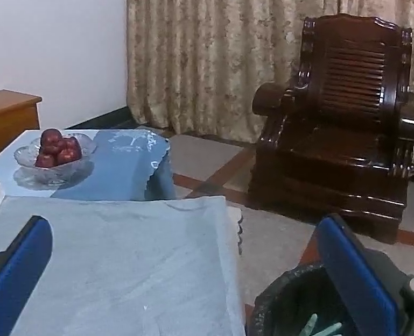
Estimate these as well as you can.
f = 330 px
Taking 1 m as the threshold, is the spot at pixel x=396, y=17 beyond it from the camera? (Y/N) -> Y
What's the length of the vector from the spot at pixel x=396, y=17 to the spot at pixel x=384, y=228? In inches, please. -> The distance is about 50.7 in.
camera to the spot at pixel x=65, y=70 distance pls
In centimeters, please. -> About 221.7 cm from the camera.
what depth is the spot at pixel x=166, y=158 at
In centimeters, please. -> Depth: 136.4 cm.
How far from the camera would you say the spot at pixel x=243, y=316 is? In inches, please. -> 20.5 in from the camera.
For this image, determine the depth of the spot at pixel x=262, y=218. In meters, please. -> It's about 1.643 m away.
